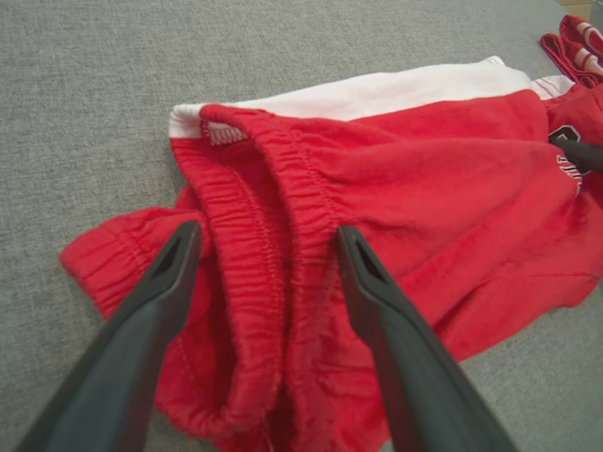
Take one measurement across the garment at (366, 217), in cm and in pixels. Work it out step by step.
True size ≈ 14.3 cm
Endpoints: (275, 96), (470, 355)
Size in the image = sqrt((470 - 275)^2 + (355 - 96)^2) = 324 px
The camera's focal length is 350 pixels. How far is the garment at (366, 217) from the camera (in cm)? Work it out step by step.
Distance from the camera = focal length * true size / size in the image = 350 * 14.3 / 324 = 15.4 cm
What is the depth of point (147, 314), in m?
0.075
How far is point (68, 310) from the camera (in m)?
0.106
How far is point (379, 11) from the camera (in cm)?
23.6
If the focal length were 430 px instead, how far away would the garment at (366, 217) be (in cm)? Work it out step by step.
Distance from the camera = focal length * true size / size in the image = 430 * 14.3 / 324 = 19.0 cm
